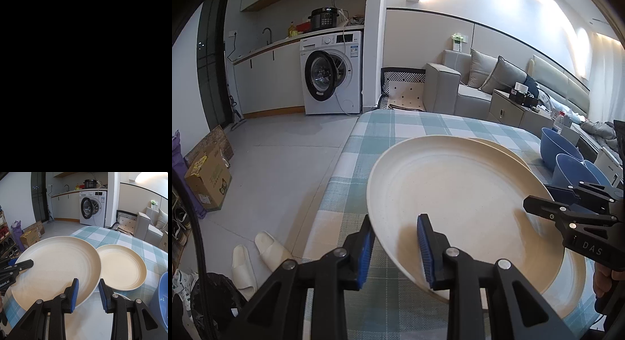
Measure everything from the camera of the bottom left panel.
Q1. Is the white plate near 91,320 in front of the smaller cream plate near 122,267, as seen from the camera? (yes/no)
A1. yes

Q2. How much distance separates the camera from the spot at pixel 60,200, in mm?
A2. 1823

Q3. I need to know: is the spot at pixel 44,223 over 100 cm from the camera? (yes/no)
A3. yes

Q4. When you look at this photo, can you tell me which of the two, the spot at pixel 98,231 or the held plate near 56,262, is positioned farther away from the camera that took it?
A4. spot at pixel 98,231

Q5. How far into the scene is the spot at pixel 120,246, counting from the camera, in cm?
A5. 29.8

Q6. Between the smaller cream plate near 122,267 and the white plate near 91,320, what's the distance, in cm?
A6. 19.4

